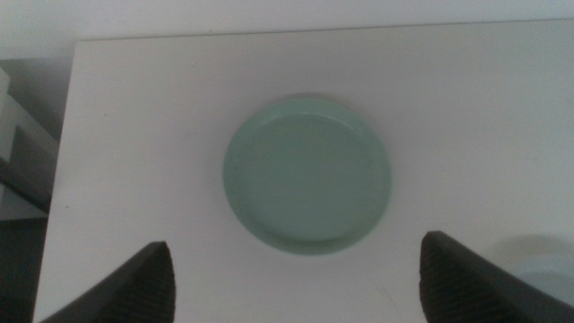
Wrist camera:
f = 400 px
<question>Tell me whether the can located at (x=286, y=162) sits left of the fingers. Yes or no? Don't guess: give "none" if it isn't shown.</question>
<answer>none</answer>
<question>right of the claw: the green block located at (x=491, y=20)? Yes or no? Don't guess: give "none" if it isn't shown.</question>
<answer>none</answer>
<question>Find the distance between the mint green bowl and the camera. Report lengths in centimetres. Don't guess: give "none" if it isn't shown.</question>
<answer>45.7 cm</answer>
